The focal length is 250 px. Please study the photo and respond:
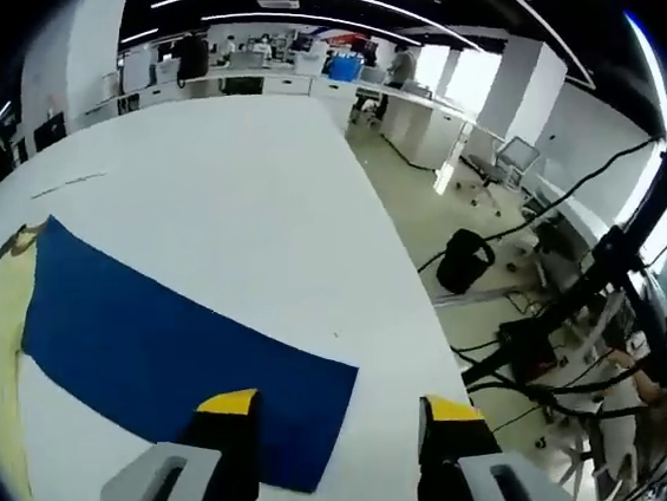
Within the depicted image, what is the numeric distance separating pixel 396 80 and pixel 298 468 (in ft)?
14.912

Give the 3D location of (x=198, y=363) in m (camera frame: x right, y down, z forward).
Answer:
(-0.089, 0.071, 0.134)

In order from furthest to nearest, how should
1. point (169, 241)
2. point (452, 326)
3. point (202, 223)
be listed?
point (452, 326), point (202, 223), point (169, 241)

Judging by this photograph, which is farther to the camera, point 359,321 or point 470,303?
point 470,303

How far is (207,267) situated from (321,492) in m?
0.187

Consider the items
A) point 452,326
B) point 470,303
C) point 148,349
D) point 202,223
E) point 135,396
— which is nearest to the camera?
point 135,396

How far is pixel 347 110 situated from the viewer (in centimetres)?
202.0

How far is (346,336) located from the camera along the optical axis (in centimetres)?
17.1

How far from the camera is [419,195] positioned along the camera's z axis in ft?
6.864

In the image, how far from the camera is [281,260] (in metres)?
0.213

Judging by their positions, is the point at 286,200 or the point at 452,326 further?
the point at 452,326

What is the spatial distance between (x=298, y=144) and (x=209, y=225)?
0.257 m

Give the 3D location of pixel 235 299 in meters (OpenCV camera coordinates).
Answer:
(-0.074, 0.036, 0.176)

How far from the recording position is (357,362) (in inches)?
6.17

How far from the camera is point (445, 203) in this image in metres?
2.108

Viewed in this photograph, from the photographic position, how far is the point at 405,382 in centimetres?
15.0

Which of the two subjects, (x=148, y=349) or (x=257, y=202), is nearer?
(x=148, y=349)

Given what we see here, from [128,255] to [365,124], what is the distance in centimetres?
404.4

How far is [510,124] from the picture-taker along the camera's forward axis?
2.588 m

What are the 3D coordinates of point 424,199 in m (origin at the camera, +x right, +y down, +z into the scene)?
(0.792, -0.465, 2.069)

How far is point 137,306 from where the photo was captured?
15.1 centimetres

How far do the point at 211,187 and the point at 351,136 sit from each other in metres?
3.069

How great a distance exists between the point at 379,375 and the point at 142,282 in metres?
0.205
